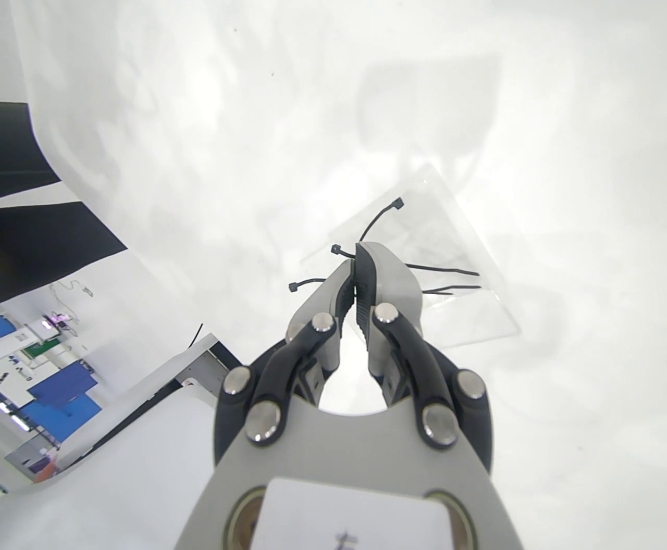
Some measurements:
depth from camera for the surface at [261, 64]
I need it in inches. 5.7 inches
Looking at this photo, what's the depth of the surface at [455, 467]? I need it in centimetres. 5.0 centimetres
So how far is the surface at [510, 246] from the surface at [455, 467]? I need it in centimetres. 12.0 centimetres
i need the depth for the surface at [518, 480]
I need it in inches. 8.5 inches
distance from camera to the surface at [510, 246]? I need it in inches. 5.3 inches
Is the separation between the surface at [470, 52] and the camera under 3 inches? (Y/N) N
